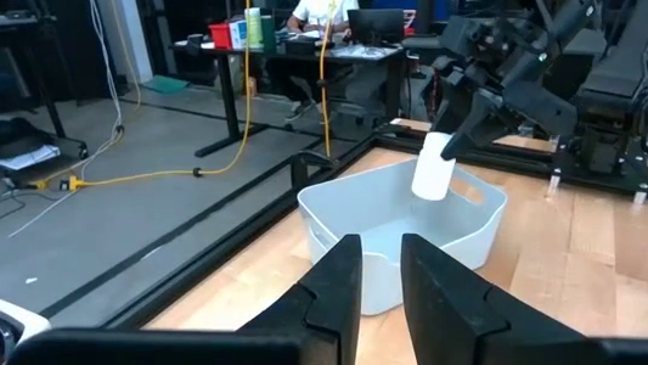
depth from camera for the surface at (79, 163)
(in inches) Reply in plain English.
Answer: The z-distance from the camera to the surface at (79, 163) is 108.6 inches.
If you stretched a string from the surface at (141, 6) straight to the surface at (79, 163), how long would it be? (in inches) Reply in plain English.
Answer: The segment joining the surface at (141, 6) and the surface at (79, 163) has a length of 96.5 inches.
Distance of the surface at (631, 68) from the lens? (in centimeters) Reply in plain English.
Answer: The surface at (631, 68) appears at a camera distance of 50.3 centimeters.
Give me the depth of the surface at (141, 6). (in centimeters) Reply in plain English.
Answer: The estimated depth of the surface at (141, 6) from the camera is 437.7 centimeters.
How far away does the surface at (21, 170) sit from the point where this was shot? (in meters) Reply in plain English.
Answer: Along the camera's viewing axis, the surface at (21, 170) is 2.607 meters out.
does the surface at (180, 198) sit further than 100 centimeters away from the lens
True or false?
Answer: true
